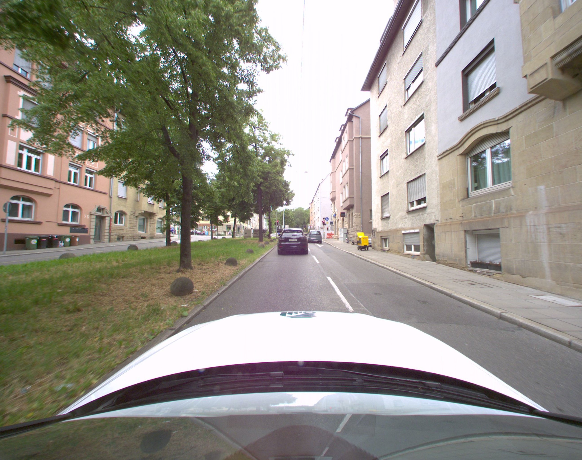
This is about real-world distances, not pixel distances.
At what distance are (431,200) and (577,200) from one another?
17.8ft

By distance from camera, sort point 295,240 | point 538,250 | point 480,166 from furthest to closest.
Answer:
point 295,240 > point 480,166 > point 538,250

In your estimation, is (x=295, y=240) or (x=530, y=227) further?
(x=295, y=240)

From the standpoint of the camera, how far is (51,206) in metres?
16.5

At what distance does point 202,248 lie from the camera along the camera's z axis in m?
12.7

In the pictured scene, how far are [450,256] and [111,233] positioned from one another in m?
27.8

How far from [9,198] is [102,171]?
14505mm

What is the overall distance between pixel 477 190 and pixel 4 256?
2330 cm

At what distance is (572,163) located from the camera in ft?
16.8

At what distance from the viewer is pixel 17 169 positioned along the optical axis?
46.6ft

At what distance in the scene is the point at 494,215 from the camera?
7092mm

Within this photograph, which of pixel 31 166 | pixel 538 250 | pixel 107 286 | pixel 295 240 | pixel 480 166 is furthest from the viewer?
pixel 31 166

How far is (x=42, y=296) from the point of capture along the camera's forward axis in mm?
3759

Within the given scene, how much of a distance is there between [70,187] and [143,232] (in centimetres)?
981

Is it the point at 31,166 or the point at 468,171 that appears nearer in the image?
the point at 468,171

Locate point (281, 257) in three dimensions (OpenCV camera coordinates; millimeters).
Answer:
(-802, 1586, 12367)

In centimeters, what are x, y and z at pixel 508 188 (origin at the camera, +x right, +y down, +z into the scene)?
(651, -121, 665)

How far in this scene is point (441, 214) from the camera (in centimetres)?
972

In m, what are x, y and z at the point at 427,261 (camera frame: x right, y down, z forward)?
(6.23, 1.52, 10.23)

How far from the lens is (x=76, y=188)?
18333 millimetres

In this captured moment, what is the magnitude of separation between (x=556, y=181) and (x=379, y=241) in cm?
1143

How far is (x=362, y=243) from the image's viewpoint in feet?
57.0

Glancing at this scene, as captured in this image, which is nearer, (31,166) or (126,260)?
(126,260)
